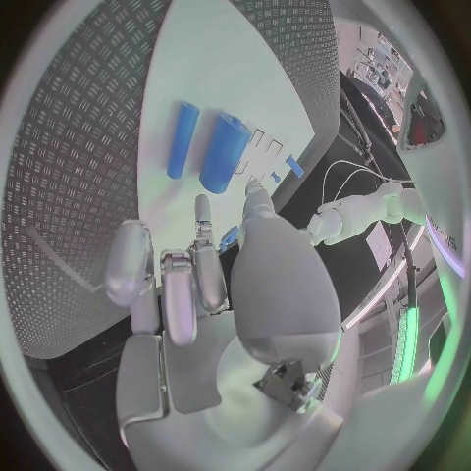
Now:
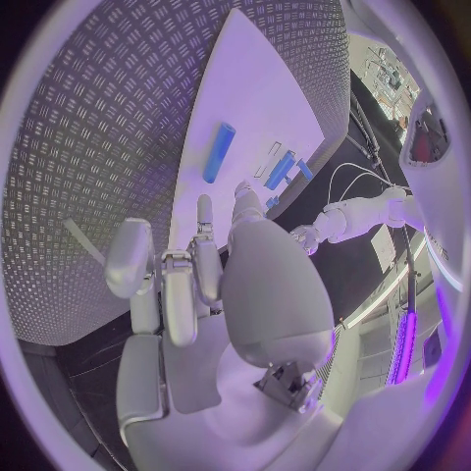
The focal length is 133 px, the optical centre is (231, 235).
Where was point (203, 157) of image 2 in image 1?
[170, 152]
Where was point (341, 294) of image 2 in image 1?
[339, 295]
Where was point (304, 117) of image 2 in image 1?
[291, 106]
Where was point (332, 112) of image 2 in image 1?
[322, 104]
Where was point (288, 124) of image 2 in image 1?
[273, 113]
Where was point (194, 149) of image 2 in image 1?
[157, 143]
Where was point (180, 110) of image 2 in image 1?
[135, 98]
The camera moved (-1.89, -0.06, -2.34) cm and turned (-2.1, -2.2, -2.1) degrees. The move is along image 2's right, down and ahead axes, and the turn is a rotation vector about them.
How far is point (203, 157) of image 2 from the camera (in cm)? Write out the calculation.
Same point in image 1: (170, 152)
Lens distortion: too large to triangulate
Estimated depth ≈ 12.0 cm
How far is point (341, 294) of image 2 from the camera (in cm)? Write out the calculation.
Same point in image 1: (339, 295)
Lens distortion: too large to triangulate
Estimated depth ≈ 85.1 cm
